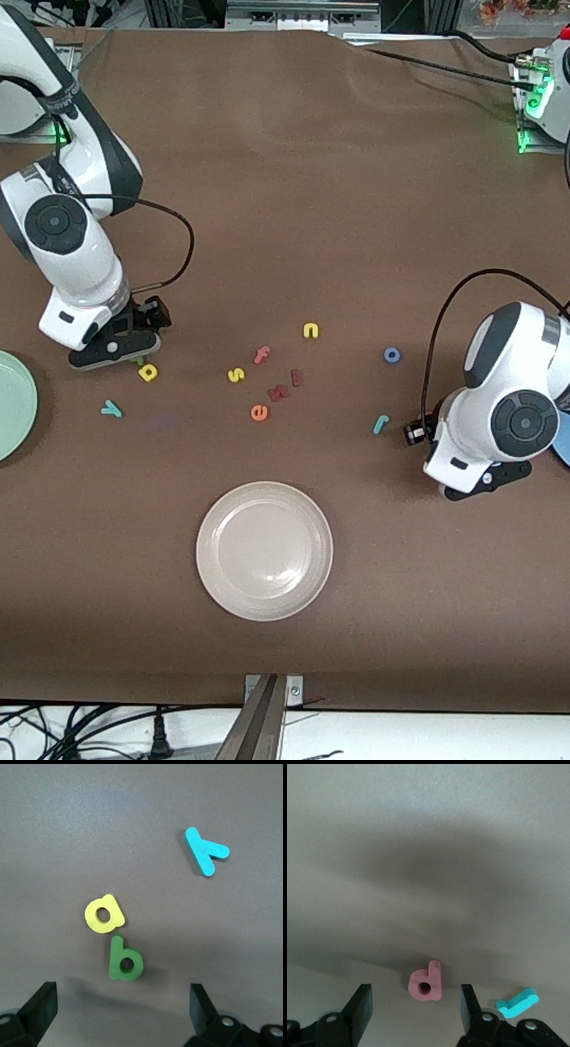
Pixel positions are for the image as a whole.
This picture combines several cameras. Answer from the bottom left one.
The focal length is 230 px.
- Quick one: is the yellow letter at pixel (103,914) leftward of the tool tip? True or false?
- True
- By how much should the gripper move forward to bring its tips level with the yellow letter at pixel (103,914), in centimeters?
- 0.9 cm
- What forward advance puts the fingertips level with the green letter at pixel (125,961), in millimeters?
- 9 mm
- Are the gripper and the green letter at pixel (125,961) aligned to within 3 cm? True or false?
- True
